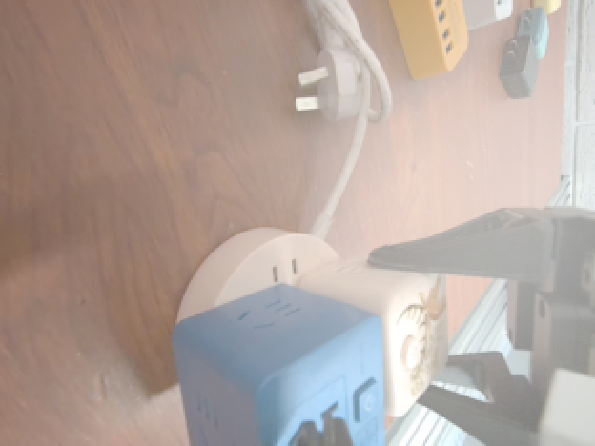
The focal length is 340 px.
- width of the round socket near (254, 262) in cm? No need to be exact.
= 3
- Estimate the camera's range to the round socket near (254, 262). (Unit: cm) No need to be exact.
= 16
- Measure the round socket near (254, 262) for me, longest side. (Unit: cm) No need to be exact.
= 7
